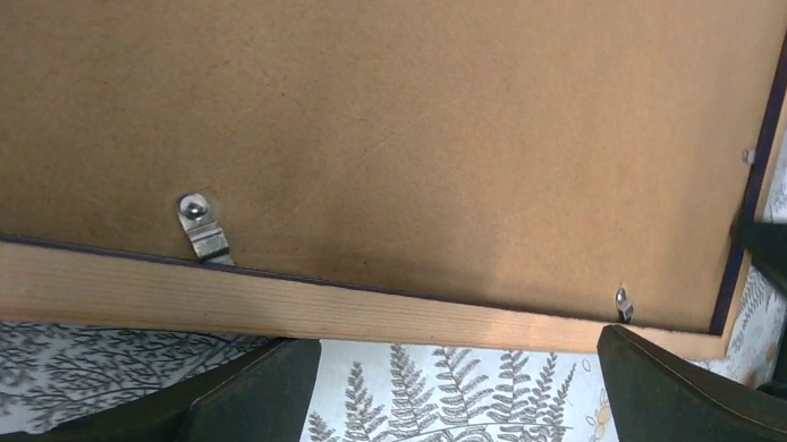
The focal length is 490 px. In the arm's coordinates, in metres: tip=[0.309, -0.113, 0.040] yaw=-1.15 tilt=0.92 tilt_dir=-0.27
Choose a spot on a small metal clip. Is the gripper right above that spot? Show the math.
Small metal clip: pixel (195, 215)
Going straight down, the gripper lands at: (427, 317)
Offset right in the picture ~ -0.064 m
Offset up in the picture ~ 0.038 m
Picture right, in the arm's axes = (cos(yaw), sin(yaw)) = (cos(-1.15), sin(-1.15)) = (0.408, -0.913)
Picture up, in the arm's axes = (-sin(yaw), cos(yaw)) = (0.913, 0.408)
Move = offset right * picture right + offset up * picture up = -0.064 * (0.408, -0.913) + 0.038 * (0.913, 0.408) = (0.009, 0.074) m
Goal = tip + move = (0.309, -0.113) + (0.009, 0.074) = (0.318, -0.039) m
Length of the move = sqrt(0.009**2 + 0.074**2) = 0.075 m
Lined up (within 0.02 m)? 0.075 >= 0.02, so no
